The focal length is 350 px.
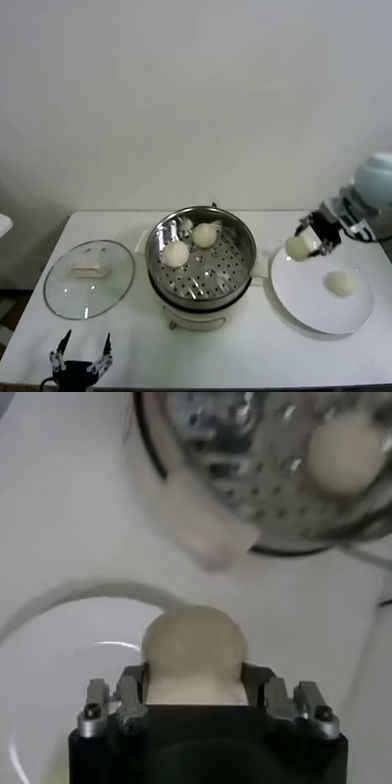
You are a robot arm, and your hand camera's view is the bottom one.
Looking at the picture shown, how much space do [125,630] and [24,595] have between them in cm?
12.5

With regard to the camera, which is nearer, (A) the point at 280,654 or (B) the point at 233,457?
(B) the point at 233,457

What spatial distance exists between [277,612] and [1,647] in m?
0.358

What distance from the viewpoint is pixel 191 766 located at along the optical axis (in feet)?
0.404

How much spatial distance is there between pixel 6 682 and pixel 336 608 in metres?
0.461

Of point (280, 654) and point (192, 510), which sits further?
point (280, 654)

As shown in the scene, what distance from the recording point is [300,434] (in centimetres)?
35.6

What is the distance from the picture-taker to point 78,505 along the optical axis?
42.5 centimetres

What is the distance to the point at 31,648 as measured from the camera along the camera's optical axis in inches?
15.13

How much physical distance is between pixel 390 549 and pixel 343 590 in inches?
4.46

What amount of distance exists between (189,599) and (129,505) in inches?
5.69

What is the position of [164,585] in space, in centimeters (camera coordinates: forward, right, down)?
(45.6, -4.2, -0.3)

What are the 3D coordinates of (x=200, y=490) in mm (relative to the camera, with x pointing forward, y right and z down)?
(264, 3, -73)

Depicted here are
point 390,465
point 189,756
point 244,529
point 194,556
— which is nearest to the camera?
point 189,756

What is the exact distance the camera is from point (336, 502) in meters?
0.364

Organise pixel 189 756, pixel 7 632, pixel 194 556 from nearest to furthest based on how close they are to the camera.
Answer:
pixel 189 756 < pixel 7 632 < pixel 194 556

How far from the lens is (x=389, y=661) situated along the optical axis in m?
0.553

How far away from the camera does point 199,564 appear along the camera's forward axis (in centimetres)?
47.3

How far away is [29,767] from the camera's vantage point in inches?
15.46

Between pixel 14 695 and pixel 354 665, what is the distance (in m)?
0.478

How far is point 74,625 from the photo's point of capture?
40.1 cm

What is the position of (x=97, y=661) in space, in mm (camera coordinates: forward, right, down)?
(418, -120, 90)
